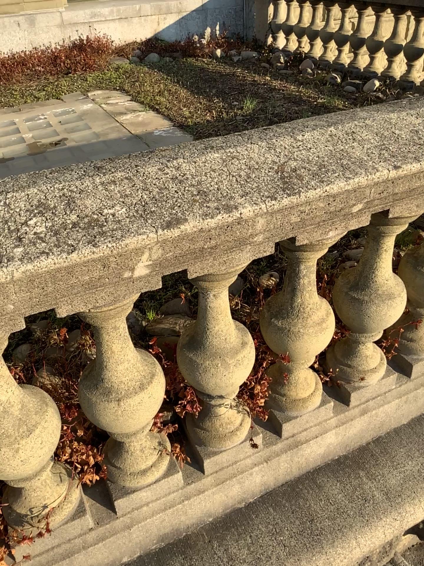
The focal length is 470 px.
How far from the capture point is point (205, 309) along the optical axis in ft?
3.63

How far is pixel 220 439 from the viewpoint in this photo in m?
1.30

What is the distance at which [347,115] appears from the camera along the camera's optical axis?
1082 millimetres

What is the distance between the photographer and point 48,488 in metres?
1.14

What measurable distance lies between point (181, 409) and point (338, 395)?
49cm

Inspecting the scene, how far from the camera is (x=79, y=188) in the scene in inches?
32.0

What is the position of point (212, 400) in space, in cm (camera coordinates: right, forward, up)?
(0, 128, -34)

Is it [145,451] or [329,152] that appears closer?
[329,152]

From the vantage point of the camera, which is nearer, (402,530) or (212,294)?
(212,294)

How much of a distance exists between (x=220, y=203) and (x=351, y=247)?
54.0 inches

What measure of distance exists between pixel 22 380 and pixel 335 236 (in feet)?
3.24

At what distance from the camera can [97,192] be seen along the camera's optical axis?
31.5 inches

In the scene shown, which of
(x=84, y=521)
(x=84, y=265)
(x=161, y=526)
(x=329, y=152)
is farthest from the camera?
(x=161, y=526)

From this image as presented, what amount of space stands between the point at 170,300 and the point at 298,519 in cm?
86

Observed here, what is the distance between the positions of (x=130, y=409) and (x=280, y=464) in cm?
60

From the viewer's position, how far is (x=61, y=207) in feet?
2.52

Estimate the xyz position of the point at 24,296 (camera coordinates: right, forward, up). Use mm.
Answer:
(-294, 738, -30)

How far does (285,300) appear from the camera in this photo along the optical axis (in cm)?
124

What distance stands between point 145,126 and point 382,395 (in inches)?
117

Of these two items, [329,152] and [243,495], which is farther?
[243,495]

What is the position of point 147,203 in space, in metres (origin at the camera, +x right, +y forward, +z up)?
(-0.11, 0.78, 0.12)

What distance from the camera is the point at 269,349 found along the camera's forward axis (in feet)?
4.27

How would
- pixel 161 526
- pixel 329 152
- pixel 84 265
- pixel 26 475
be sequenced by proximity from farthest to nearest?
1. pixel 161 526
2. pixel 26 475
3. pixel 329 152
4. pixel 84 265
